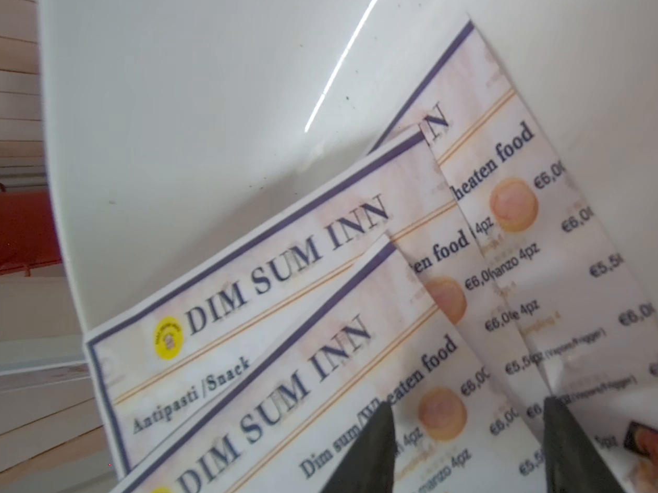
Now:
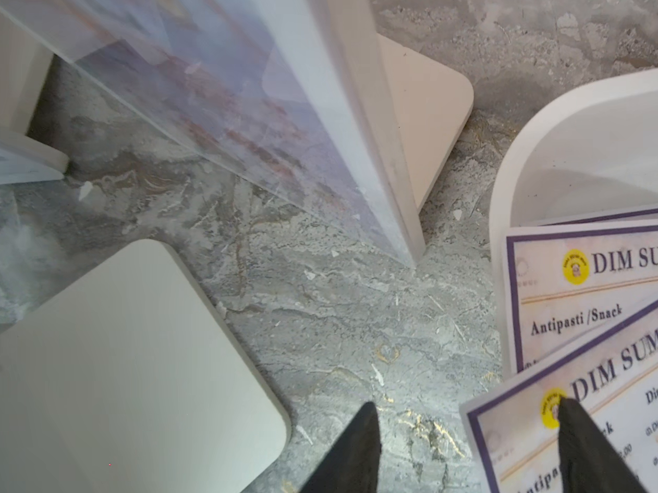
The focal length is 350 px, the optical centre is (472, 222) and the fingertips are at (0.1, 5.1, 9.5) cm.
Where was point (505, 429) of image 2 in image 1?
out of view
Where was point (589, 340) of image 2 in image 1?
[200, 418]
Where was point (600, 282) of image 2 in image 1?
[205, 340]
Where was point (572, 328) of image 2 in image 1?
[184, 408]
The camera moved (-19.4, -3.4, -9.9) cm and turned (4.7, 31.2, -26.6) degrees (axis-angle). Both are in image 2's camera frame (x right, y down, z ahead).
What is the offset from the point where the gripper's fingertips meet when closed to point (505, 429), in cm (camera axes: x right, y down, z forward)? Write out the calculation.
Same point in image 1: out of view, so can't triangulate
Depth by eye: about 11.1 cm
Right of the camera: about 1.1 cm
Down from the camera: about 6.1 cm
From the fingertips = (right, down, depth) - fingertips = (1.1, 6.1, 11.1) - (0.1, 5.1, 9.5) = (1.0, 1.0, 1.6) cm
Is that point where the fingertips would close? maybe
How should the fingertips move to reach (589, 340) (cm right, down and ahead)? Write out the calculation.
Same point in image 1: (200, 418)
Lens distortion: small
Without the rotation = (200, 418) rotated by (-4.7, -31.2, 26.6) degrees = (-780, 323)
Parallax in x = -780 - 589 = -1369 px
Pixels from centre = -780 - 472 = -1252 px
Depth = (focal length * move right - pixels from centre * move ahead) / parallax = (350 * (-19.4) - (-1252) * (-9.9)) / (-1369) = (-6790 - 12394.8) / (-1369) = -19184.8 / (-1369) = 14.0 cm
Right of the camera: about 4.7 cm
Down from the camera: about 4.4 cm
From the fingertips = (right, down, depth) - fingertips = (4.7, 4.4, 14.0) - (0.1, 5.1, 9.5) = (4.6, -0.7, 4.5) cm
Is that point where the fingertips would close? no
